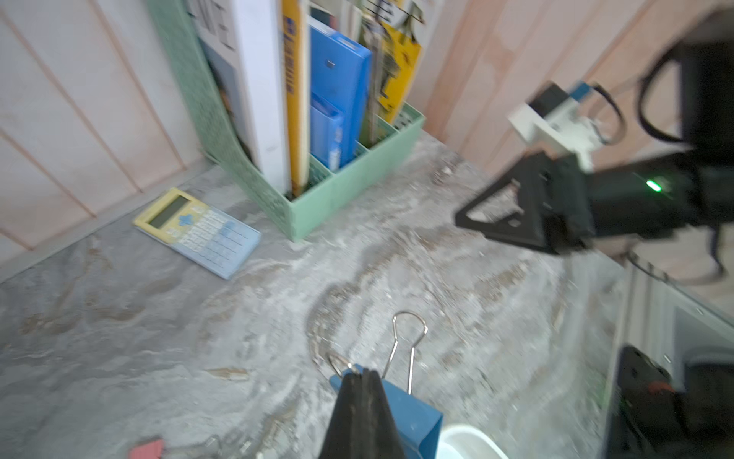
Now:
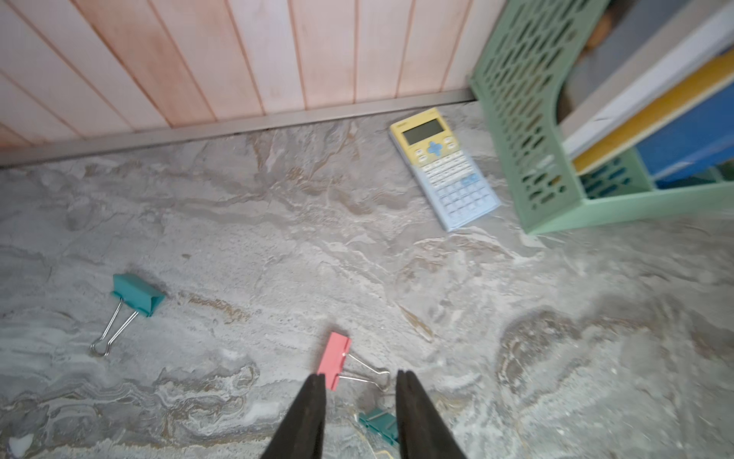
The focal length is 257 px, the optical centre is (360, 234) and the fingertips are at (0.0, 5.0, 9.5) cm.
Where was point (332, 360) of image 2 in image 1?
out of view
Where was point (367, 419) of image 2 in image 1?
out of view
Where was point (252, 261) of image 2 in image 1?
out of view
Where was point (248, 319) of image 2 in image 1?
out of view
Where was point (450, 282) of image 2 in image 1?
[246, 317]
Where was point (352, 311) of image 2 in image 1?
[156, 411]
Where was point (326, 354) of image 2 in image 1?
out of view
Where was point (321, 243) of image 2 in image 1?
[94, 372]
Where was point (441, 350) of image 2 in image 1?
[260, 378]
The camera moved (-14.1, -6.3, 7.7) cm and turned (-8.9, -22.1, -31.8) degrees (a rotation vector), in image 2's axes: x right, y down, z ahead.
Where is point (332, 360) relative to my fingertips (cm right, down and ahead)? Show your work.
In image 1: out of view, so can't triangulate
Estimated depth ~ 27.0 cm
Right of the camera ~ -2.9 cm
Down from the camera ~ 12.4 cm
Offset = (right, down, depth) - fingertips = (-2.9, 12.4, 27.0) - (0.0, 5.0, 9.5) = (-2.9, 7.4, 17.5) cm
Would closing now pinch that exact spot? no
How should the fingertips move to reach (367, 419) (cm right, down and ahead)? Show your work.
In image 1: out of view, so can't triangulate
Estimated depth ~ 25.4 cm
Right of the camera ~ 0.7 cm
Down from the camera ~ 17.1 cm
Offset = (right, down, depth) - fingertips = (0.7, 17.1, 25.4) - (0.0, 5.0, 9.5) = (0.7, 12.1, 15.9) cm
Would closing now pinch that exact spot? no
